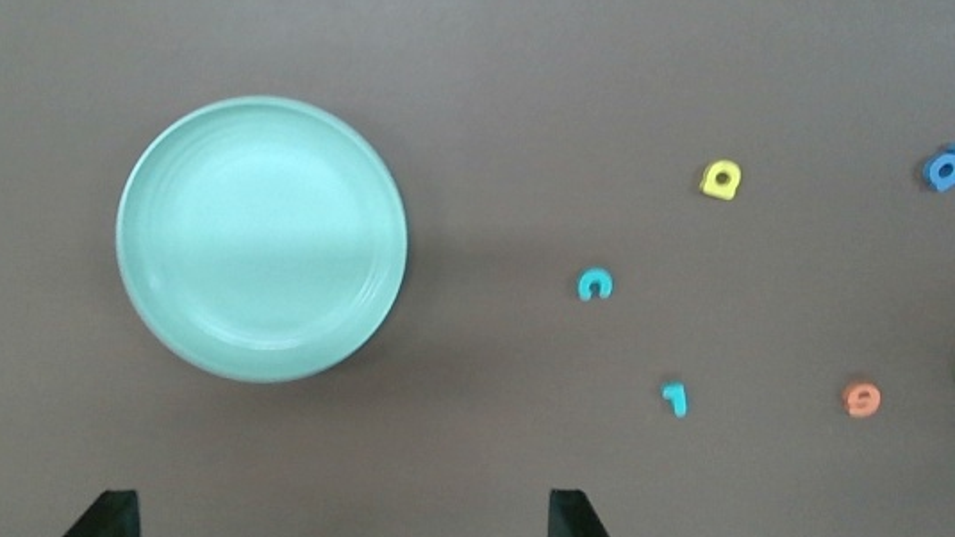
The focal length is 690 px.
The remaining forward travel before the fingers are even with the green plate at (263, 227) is 33.3 cm.
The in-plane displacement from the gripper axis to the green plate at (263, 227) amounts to 8.0 cm left and 4.4 cm up.
